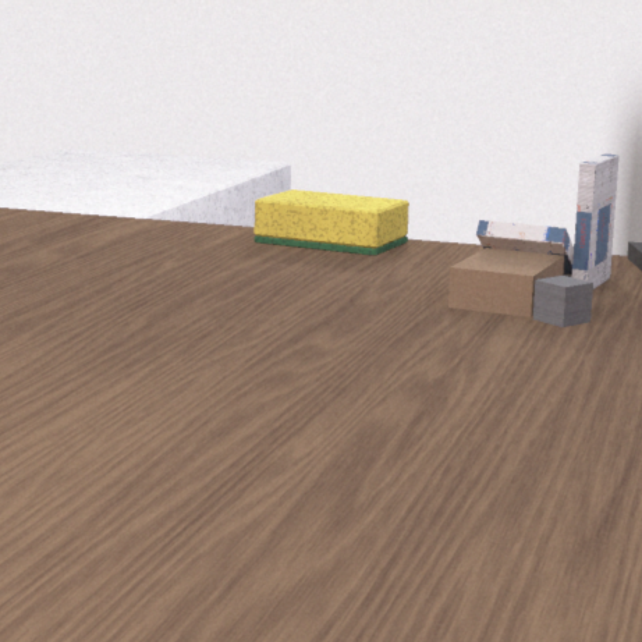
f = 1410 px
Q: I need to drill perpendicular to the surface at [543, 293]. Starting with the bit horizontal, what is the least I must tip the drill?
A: 0°
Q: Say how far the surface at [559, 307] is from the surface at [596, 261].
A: 13.0 cm
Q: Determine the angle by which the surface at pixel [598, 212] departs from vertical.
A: 0°
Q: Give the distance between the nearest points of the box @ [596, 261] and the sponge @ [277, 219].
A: 18.1 cm
